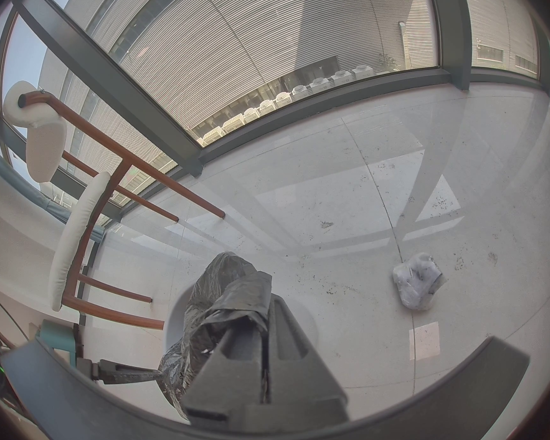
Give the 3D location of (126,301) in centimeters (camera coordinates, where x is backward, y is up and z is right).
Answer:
(-73.5, -52.5, -92.4)

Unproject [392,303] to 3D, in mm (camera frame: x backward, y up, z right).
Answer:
(-287, -180, 251)

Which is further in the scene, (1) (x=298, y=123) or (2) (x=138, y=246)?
(2) (x=138, y=246)

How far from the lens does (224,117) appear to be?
72.2cm

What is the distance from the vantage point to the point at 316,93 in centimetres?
61.2

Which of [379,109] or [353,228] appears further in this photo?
[379,109]

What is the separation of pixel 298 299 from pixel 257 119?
31.00 inches

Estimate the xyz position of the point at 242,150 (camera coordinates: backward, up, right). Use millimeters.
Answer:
(-766, 343, -161)

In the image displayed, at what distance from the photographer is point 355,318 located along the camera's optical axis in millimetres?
308

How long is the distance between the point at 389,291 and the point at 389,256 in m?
0.078

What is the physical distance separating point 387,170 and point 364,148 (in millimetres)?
115

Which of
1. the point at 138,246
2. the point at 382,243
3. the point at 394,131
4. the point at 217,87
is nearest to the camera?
the point at 382,243

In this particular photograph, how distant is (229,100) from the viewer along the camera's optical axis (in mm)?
643

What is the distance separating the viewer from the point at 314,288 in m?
0.376

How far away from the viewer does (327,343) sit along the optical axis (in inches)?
12.11

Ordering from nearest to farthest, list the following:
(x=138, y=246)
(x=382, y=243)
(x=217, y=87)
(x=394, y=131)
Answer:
(x=382, y=243)
(x=394, y=131)
(x=217, y=87)
(x=138, y=246)

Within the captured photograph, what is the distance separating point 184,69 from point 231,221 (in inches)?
27.79

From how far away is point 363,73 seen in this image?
50.2 cm

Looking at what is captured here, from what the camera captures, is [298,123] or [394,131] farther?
[298,123]

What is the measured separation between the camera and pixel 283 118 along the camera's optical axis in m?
0.661

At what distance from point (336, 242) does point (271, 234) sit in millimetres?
190

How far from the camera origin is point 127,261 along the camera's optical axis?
0.891 m

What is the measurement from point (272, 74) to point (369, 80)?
42.7 centimetres
